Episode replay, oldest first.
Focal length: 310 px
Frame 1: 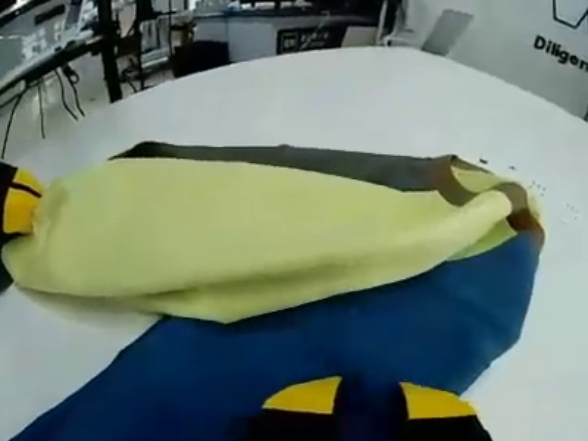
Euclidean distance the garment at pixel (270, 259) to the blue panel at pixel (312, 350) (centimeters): 4.3
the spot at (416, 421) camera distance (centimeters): 7.2
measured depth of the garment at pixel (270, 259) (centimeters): 13.5
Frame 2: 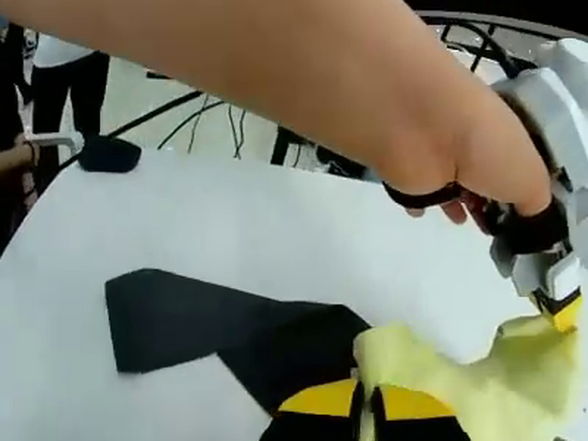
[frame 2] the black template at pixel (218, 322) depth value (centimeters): 22.8
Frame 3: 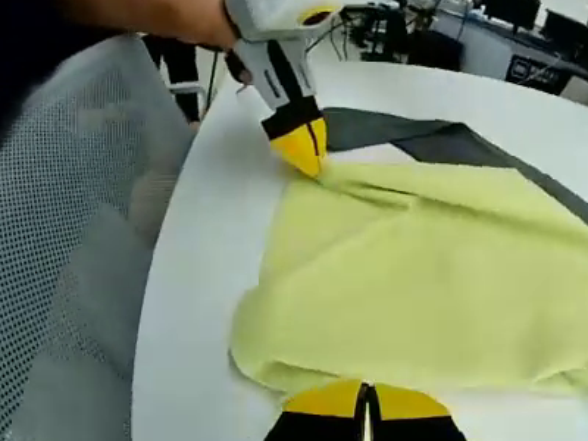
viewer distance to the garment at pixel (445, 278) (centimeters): 19.5
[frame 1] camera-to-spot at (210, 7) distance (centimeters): 247.5
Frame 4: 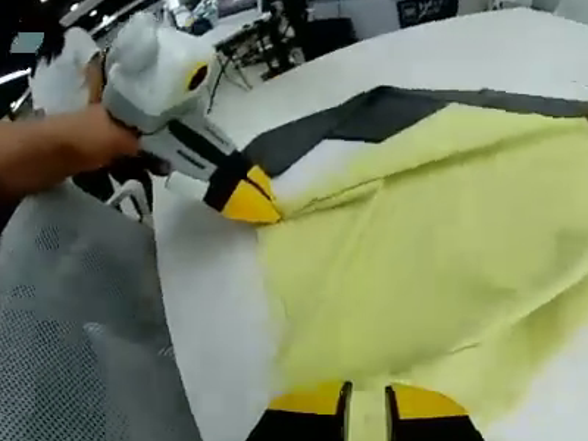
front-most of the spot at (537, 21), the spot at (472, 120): spot at (472, 120)
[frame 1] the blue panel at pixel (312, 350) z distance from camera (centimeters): 12.3
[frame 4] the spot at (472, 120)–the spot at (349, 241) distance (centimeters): 15.6
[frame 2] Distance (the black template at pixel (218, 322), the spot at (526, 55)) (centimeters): 412.6
